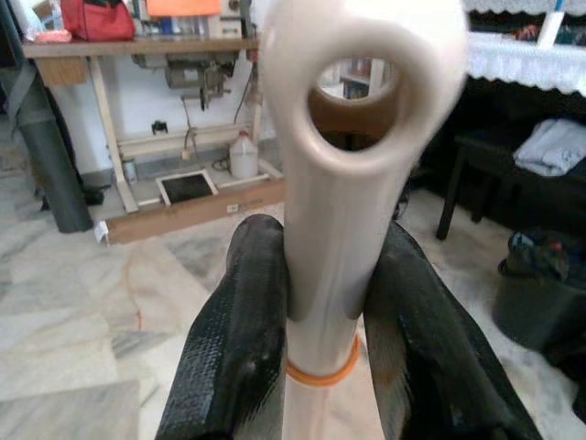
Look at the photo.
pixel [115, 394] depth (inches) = 36.7
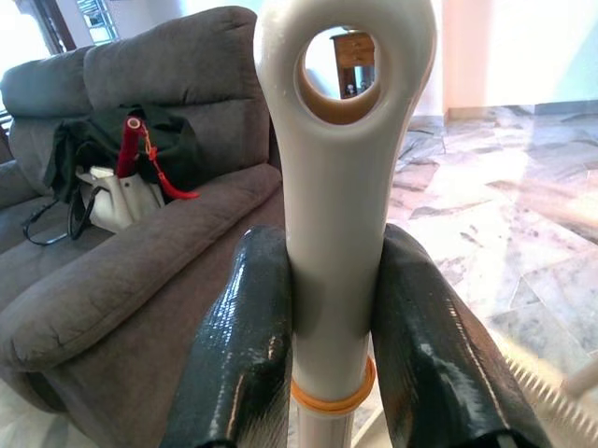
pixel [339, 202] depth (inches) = 2.7
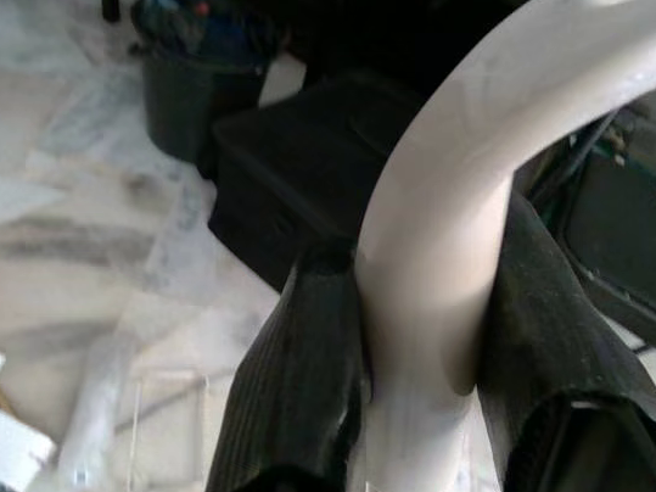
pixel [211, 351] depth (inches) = 32.6
